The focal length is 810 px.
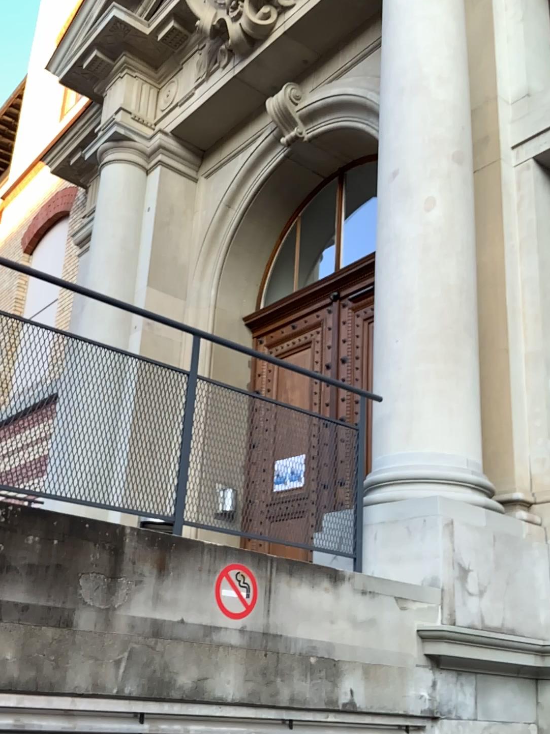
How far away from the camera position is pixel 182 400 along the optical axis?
3.54 meters

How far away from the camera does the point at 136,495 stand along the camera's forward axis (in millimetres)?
3279

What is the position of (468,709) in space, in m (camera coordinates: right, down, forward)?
(0.87, 1.54, 3.63)

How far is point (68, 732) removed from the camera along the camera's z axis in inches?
96.5

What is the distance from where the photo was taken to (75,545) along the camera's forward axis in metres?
2.59

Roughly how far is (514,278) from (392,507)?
1802mm

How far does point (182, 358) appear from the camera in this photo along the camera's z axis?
3589 millimetres

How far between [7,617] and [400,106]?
389 centimetres

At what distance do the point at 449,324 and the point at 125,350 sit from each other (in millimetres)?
2021

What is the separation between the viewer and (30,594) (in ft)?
8.03

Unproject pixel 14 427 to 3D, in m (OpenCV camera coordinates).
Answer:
(-0.98, 0.23, 3.02)

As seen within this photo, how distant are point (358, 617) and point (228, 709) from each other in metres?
0.73

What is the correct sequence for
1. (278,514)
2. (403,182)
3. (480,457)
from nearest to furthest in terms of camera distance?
1. (278,514)
2. (480,457)
3. (403,182)

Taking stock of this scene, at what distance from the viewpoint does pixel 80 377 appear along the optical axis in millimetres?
3226

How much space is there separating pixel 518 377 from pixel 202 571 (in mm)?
2586

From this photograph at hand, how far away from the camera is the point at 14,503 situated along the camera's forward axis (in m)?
2.48

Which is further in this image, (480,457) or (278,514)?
(480,457)

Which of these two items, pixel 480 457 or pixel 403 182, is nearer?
pixel 480 457

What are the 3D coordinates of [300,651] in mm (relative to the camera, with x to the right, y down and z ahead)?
(100, 1095, 3090)

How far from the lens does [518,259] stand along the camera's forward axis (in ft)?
16.6

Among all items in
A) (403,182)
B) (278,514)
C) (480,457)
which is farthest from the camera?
(403,182)

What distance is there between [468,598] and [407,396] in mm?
1091
